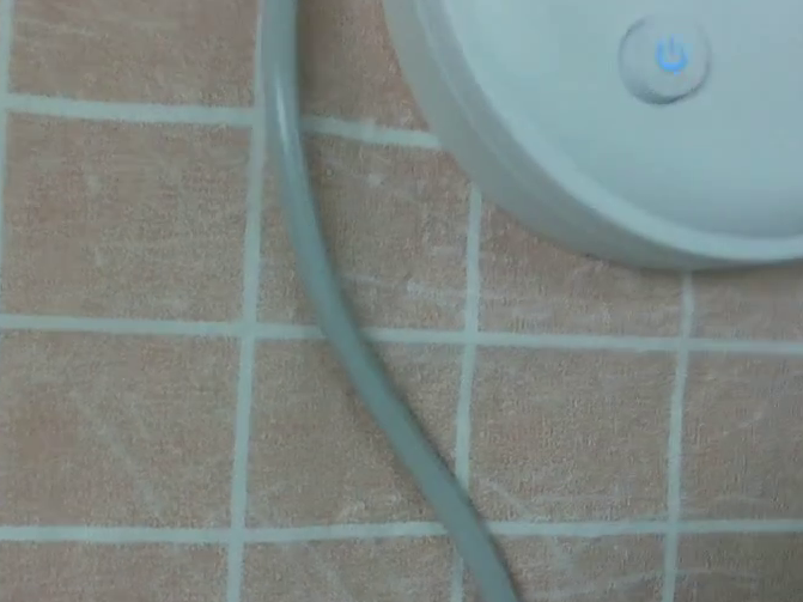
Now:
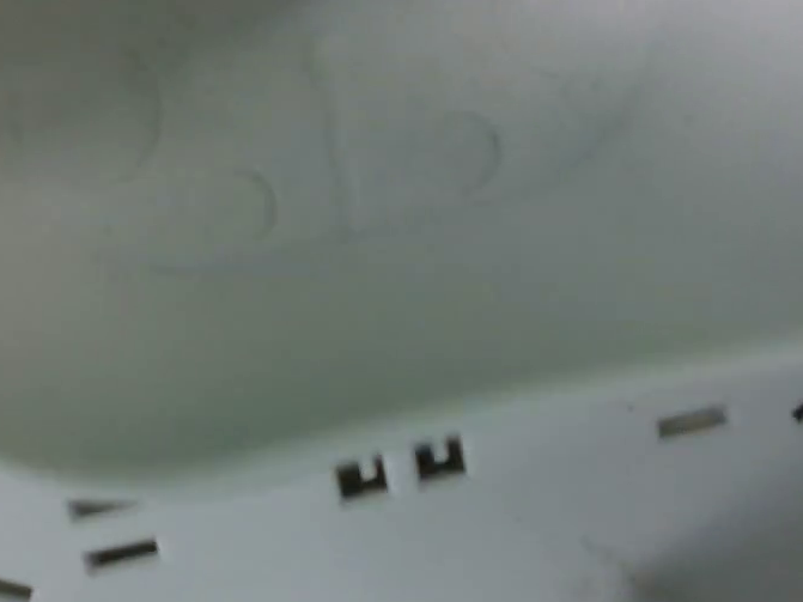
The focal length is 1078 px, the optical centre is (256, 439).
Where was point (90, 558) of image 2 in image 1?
out of view
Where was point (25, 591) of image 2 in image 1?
out of view
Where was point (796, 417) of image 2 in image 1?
out of view
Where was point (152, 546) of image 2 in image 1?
out of view
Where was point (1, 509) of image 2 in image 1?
out of view
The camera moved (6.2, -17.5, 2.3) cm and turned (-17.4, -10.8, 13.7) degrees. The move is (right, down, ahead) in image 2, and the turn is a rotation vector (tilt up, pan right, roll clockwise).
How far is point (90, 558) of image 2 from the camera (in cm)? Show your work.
In image 1: out of view, so can't triangulate
Depth ≈ 11.8 cm
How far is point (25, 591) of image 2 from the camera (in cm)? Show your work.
In image 1: out of view, so can't triangulate
Depth ≈ 11.9 cm
